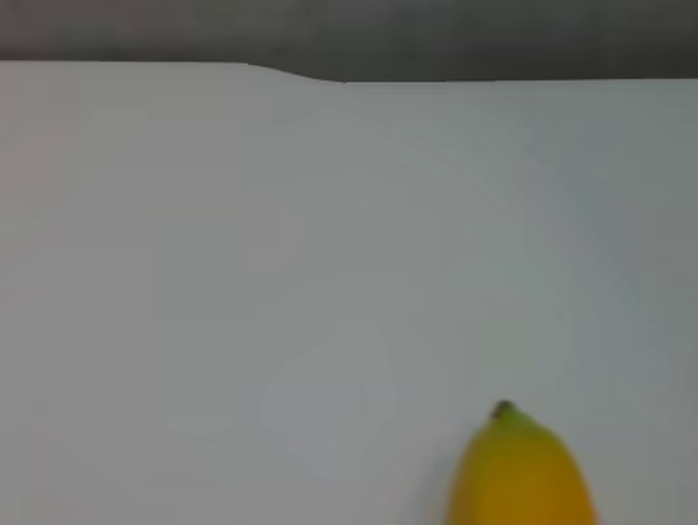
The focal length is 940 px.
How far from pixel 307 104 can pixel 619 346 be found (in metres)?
0.18

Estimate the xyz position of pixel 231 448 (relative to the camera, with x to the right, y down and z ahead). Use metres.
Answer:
(-0.038, 0.060, 0.299)

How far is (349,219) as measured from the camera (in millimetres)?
383

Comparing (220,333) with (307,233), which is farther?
(307,233)

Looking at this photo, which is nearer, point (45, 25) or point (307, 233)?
point (307, 233)

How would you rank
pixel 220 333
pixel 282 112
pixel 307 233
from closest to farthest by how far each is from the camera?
1. pixel 220 333
2. pixel 307 233
3. pixel 282 112

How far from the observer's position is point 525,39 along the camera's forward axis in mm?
531

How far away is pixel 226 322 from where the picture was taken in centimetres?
33.7

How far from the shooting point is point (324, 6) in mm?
502

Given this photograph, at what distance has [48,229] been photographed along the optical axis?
1.192ft

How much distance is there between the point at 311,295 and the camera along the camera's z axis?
0.35 m

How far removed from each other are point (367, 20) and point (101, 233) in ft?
0.70

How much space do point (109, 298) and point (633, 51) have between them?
0.35 m

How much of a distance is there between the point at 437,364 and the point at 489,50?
0.25 m

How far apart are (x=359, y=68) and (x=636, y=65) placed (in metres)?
0.17

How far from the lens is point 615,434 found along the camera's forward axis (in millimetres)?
324

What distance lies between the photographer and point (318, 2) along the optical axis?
1.640 feet

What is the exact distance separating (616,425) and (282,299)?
0.13 meters

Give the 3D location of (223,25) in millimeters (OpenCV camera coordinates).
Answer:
(-65, -122, 493)

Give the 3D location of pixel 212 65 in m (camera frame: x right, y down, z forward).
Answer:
(-0.066, -0.095, 0.462)

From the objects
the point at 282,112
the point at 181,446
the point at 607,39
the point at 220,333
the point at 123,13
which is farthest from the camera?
the point at 607,39

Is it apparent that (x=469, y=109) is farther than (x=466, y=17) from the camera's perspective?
No

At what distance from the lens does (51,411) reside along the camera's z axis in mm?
304
